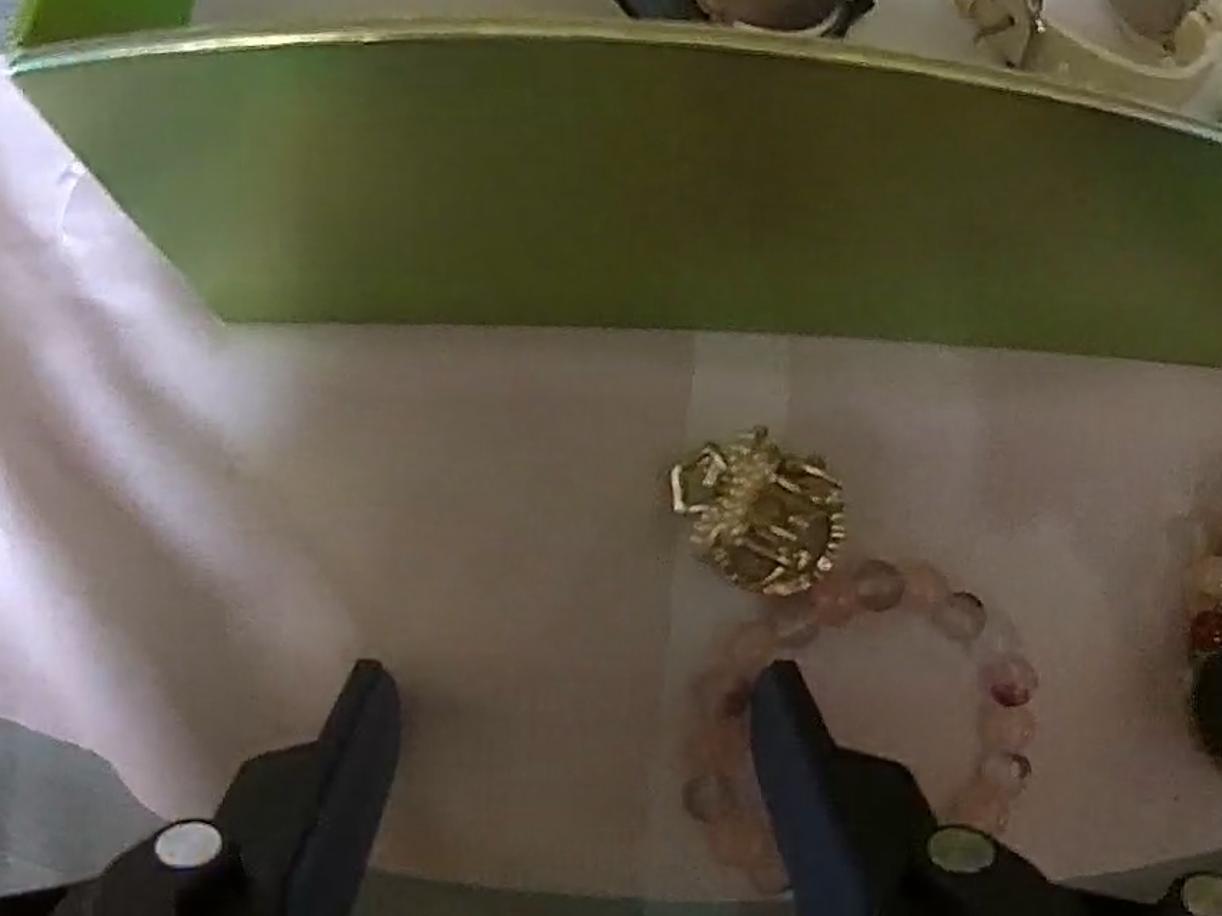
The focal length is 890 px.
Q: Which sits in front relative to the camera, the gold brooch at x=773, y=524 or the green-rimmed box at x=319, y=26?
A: the green-rimmed box
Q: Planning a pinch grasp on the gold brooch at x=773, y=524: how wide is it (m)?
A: approx. 0.027 metres
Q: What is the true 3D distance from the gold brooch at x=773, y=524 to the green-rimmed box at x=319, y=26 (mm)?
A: approx. 95 millimetres
